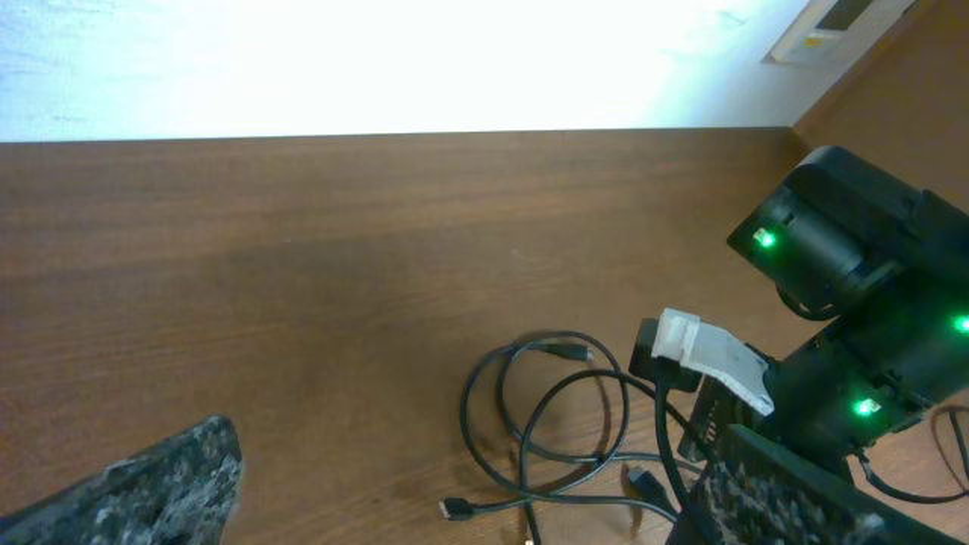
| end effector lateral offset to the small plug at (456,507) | Left 0.02m. |
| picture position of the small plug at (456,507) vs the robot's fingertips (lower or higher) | Lower. |
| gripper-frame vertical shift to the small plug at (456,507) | Down 0.25m. |
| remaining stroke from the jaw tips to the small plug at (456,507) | 0.18m. |
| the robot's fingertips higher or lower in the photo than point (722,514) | Higher. |
